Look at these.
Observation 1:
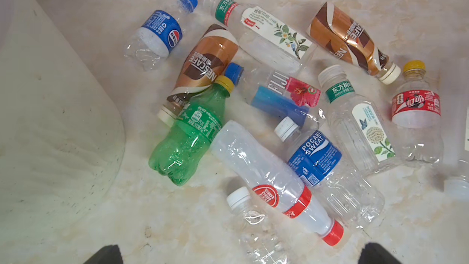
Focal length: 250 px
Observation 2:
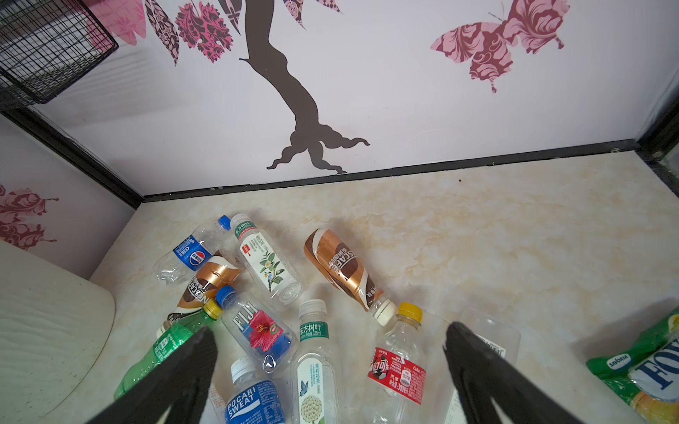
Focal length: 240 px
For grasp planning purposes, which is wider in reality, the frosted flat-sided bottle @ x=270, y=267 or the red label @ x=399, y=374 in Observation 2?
frosted flat-sided bottle
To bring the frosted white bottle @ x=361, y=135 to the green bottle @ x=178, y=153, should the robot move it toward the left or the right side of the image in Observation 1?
left
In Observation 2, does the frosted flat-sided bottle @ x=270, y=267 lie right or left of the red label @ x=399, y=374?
left
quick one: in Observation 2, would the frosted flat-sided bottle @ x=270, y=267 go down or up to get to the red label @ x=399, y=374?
down
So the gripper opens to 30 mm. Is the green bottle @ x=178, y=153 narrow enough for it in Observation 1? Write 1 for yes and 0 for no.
0
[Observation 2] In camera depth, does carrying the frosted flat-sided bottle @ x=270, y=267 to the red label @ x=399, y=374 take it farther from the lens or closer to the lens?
closer
